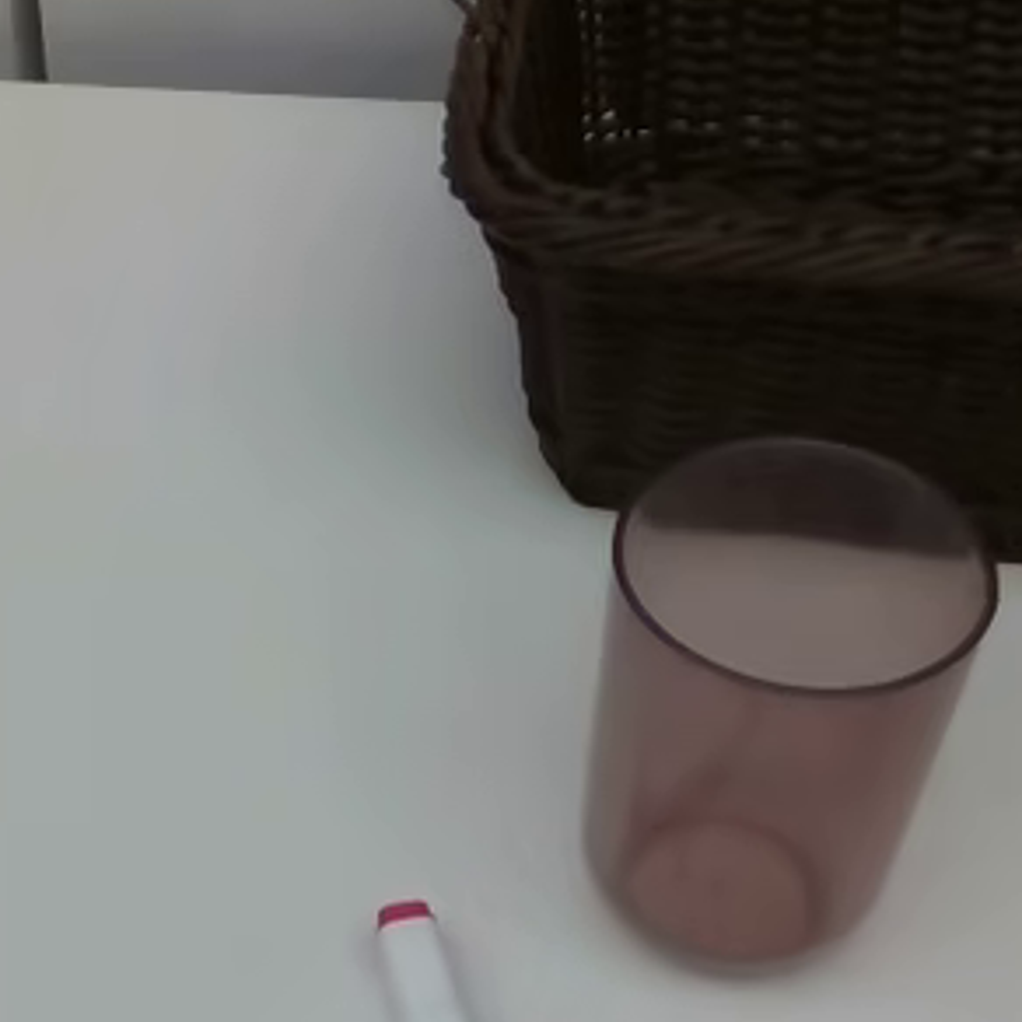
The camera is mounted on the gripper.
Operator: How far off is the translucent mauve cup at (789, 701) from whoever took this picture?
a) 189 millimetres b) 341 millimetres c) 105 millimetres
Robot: b
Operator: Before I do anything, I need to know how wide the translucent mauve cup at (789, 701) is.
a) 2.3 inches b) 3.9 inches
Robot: a
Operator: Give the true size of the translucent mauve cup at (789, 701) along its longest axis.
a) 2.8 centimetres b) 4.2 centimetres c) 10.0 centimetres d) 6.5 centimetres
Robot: c
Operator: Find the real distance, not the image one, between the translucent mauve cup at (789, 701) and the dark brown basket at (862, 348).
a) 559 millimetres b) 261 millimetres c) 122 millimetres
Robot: c
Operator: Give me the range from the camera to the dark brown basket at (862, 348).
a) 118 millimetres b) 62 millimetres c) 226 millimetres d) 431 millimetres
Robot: d
